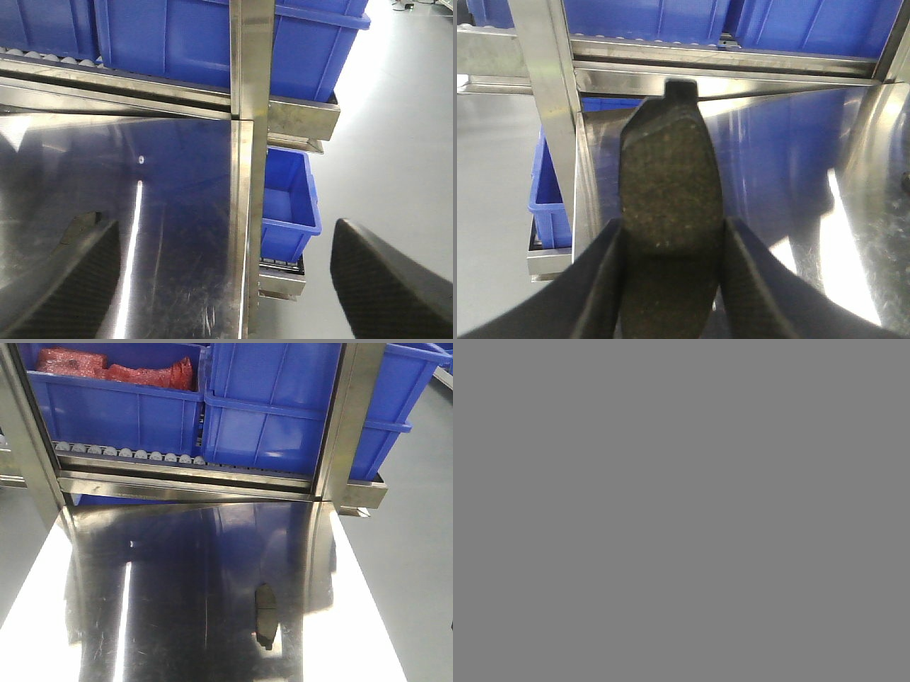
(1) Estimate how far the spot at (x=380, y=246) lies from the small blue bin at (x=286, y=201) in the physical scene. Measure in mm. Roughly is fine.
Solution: 1166 millimetres.
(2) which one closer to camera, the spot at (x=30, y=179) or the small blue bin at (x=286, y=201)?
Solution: The spot at (x=30, y=179).
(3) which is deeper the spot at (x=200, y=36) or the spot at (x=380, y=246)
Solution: The spot at (x=200, y=36).
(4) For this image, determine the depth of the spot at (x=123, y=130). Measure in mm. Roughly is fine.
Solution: 583 millimetres.
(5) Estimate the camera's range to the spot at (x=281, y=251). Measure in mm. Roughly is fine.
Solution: 1028 millimetres.
